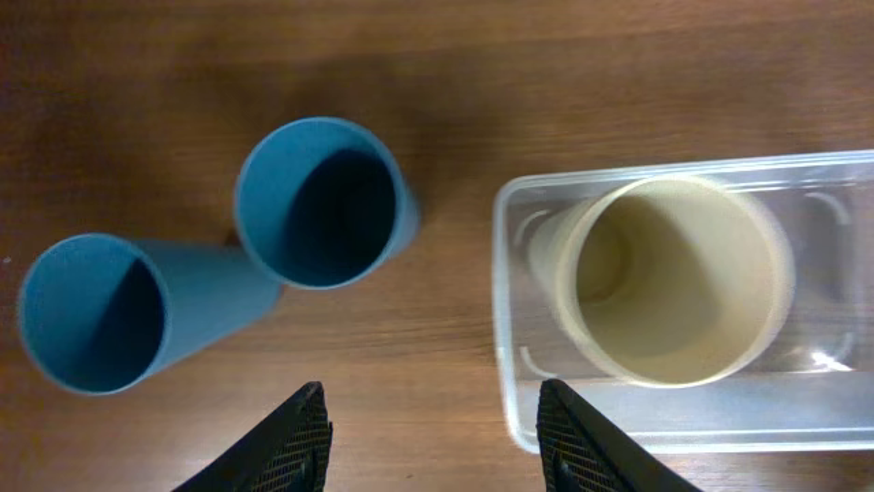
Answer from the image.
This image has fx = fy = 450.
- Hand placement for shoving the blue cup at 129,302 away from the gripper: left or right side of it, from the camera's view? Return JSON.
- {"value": "right"}
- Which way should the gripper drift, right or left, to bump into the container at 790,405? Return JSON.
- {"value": "right"}
